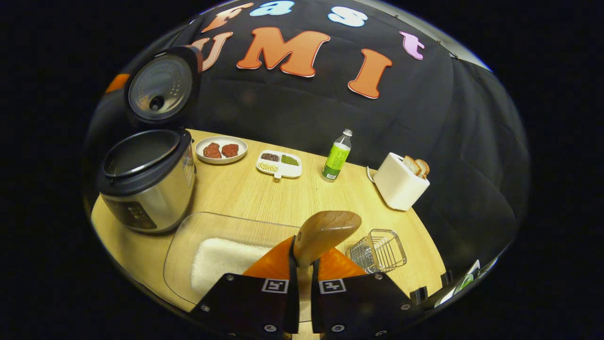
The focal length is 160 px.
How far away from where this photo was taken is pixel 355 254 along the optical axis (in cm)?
24.2

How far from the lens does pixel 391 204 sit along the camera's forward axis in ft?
1.530

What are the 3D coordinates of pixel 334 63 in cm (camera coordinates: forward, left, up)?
(48.0, -13.8, 54.6)

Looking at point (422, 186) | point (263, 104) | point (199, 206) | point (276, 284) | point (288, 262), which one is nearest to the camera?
point (276, 284)

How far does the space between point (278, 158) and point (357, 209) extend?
352 mm

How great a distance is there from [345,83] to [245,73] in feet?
1.477

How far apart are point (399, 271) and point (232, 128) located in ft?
2.973

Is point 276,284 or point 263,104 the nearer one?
point 276,284

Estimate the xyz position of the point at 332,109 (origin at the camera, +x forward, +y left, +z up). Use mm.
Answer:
(621, -133, 332)

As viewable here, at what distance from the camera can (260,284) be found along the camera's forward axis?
61 millimetres

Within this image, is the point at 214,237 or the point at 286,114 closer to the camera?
the point at 214,237

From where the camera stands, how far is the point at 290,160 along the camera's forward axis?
22.67 inches

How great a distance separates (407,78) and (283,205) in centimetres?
89.0

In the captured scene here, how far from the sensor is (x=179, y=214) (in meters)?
0.200

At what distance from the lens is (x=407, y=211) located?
48.8 centimetres

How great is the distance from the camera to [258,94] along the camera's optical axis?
571mm

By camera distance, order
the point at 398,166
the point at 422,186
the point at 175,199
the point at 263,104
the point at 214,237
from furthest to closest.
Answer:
1. the point at 263,104
2. the point at 398,166
3. the point at 422,186
4. the point at 214,237
5. the point at 175,199

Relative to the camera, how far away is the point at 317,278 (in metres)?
0.075

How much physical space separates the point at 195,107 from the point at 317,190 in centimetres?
77.7

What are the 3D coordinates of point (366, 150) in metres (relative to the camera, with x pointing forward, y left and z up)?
(0.742, -0.337, 0.137)

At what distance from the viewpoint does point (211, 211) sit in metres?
0.294

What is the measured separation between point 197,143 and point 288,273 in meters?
0.592

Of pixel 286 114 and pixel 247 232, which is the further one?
pixel 286 114
